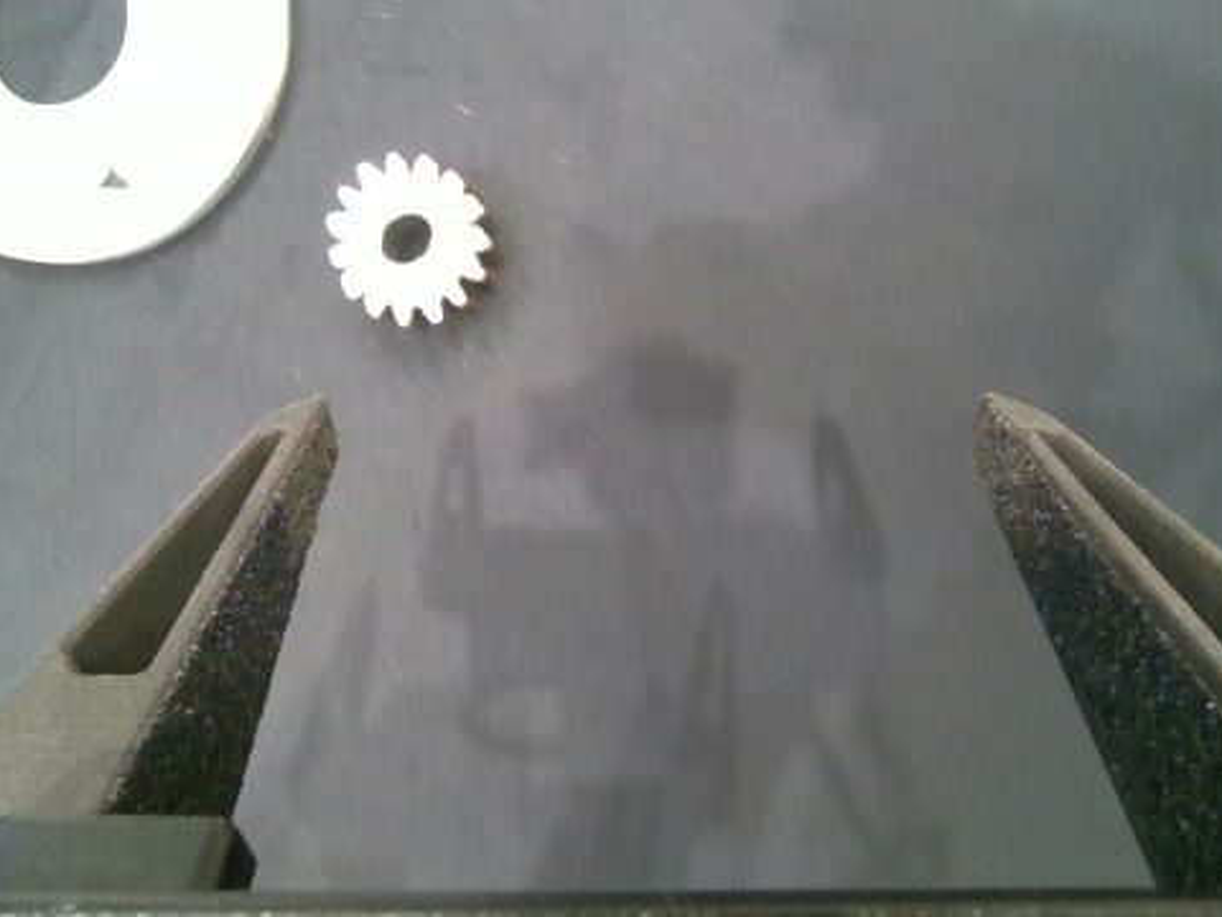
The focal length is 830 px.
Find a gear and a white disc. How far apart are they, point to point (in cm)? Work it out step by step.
Gear: pixel (408, 233), depth ≈ 23.2 cm
White disc: pixel (64, 182), depth ≈ 24.5 cm
Gap in the image plane ≈ 10.7 cm
Depth gap = 24.5 - 23.2 = 1.3 cm
Total distance = sqrt(gap in the image plane^2 + depth gap^2) = sqrt(10.7^2 + 1.3^2) = 10.8 cm
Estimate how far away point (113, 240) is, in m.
0.245
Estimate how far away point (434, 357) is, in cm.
24.6
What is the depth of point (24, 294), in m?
0.255
